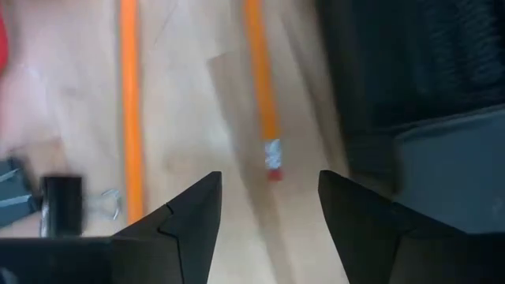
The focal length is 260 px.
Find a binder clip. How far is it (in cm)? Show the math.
Pixel: (58, 206)
Edge pixels: (42, 206), (121, 206)
Span in pixels = 121 − 42 = 79 px
Actual span ≈ 3.9 cm
Depth = focal length × actual span / span in pixels = 260 × 3.9 / 79 = 12.8 cm
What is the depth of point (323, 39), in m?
0.13
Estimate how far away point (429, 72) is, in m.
0.12
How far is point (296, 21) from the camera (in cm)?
12.7
